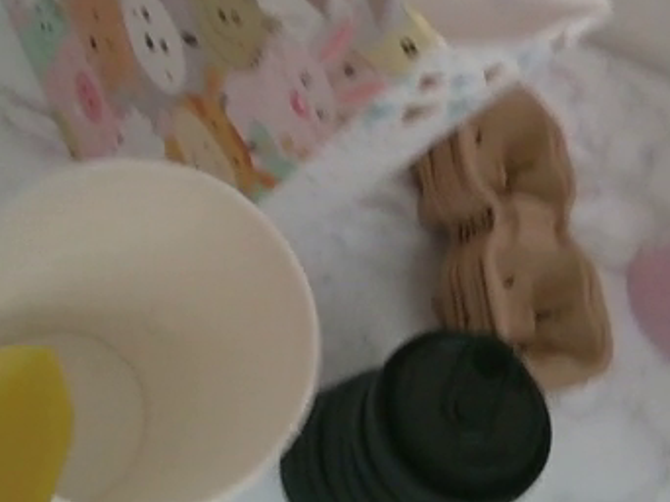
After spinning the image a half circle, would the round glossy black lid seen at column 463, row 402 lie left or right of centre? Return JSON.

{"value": "left"}

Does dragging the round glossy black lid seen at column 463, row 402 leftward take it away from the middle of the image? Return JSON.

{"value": "no"}

